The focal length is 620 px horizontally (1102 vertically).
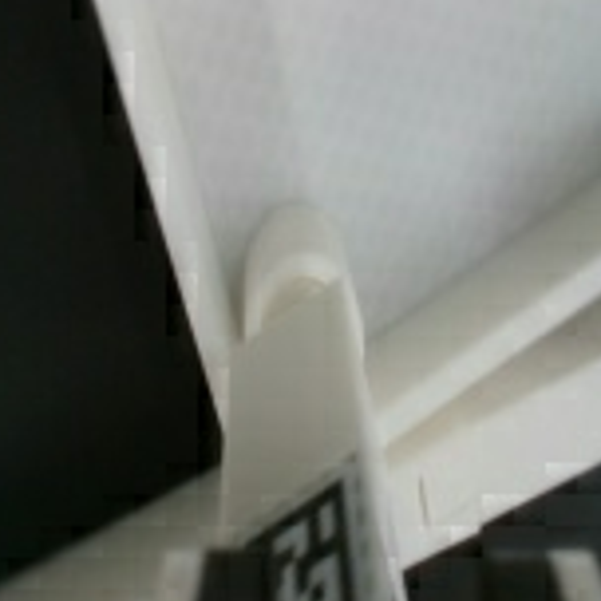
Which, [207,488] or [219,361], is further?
[207,488]

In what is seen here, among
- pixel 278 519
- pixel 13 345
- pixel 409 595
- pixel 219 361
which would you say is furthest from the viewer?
pixel 409 595

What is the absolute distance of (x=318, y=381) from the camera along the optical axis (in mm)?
122

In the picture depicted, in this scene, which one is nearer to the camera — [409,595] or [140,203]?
[140,203]

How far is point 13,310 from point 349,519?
12.4 cm

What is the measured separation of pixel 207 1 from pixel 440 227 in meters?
0.080

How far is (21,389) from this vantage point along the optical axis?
19.4cm

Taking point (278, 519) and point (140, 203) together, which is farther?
point (140, 203)

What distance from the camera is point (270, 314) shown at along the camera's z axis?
172mm

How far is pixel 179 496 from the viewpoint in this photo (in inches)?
8.07

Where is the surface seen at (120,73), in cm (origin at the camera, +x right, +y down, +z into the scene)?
(-4.4, -3.2, 15.6)

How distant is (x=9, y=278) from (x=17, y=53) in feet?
0.123

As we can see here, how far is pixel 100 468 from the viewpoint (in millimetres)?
203

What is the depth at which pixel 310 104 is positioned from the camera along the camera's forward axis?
182mm

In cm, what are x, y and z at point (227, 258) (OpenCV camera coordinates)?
(-2.2, -0.7, 18.9)

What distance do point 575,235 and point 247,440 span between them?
0.122 metres

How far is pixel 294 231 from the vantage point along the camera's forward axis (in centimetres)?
18.1

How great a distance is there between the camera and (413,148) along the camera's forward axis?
0.188 meters

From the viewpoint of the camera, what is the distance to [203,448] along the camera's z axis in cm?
20.4

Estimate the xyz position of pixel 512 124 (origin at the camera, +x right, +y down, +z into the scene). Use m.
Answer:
(0.065, -0.030, 0.189)

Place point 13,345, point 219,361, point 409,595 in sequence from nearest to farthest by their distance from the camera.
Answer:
point 219,361 → point 13,345 → point 409,595

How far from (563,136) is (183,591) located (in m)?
0.153

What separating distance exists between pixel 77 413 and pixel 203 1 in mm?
82
